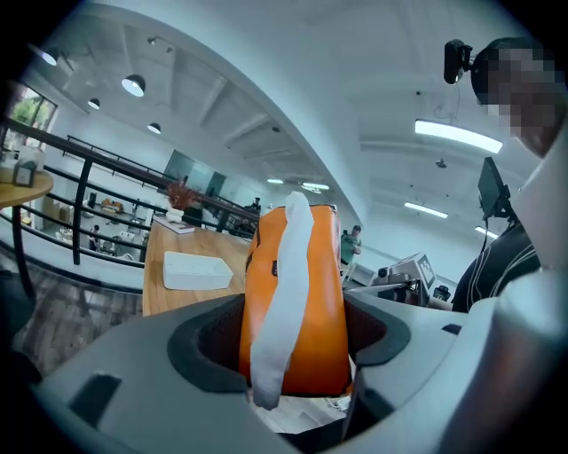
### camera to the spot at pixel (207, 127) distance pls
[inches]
Its depth is about 156 in.

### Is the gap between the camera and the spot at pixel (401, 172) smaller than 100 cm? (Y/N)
N

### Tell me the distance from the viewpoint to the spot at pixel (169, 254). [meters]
Close to 0.37 m.

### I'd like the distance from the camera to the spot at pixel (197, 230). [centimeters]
Roughly 86 cm.

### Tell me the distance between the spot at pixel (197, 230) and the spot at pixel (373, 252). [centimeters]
It's about 496 cm.

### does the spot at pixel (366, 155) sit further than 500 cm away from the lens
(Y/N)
N

